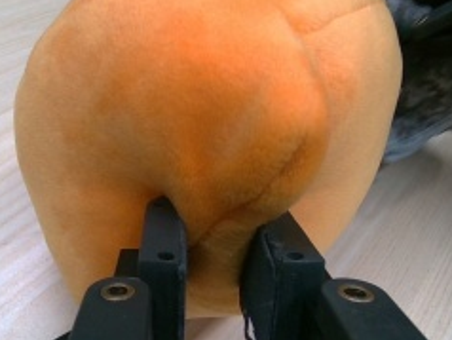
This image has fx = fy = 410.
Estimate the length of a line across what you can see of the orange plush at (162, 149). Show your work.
True span ~ 9.1 cm
Endpoints: (18, 149), (382, 149)
Span in the image = 382 - 18 = 364 px
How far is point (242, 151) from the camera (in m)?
0.078
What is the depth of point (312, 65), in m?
0.079
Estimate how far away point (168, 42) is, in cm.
7.5
